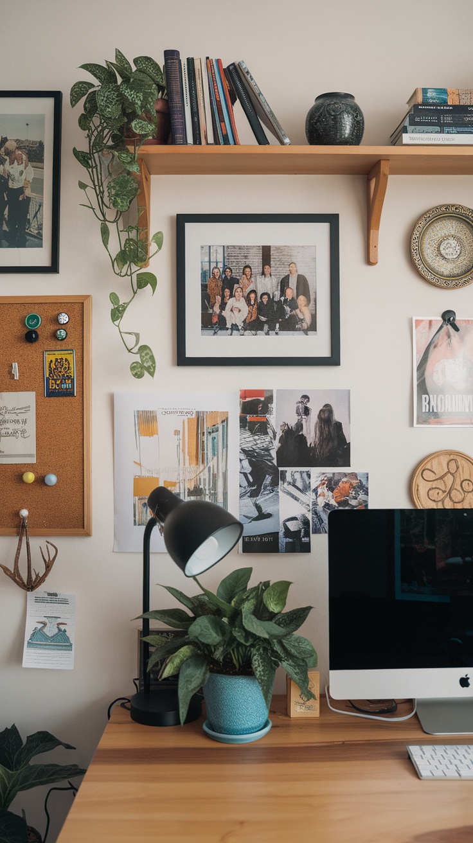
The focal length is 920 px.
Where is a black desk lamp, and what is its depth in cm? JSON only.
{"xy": [193, 558], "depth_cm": 180.9}
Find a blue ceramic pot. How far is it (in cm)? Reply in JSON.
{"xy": [234, 704], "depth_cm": 192.5}
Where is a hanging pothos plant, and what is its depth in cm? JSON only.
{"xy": [119, 176], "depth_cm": 213.9}
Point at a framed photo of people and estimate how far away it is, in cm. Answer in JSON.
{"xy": [258, 290], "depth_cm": 223.5}
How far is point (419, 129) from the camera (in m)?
2.102
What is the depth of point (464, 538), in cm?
203.1
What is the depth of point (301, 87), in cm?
224.3
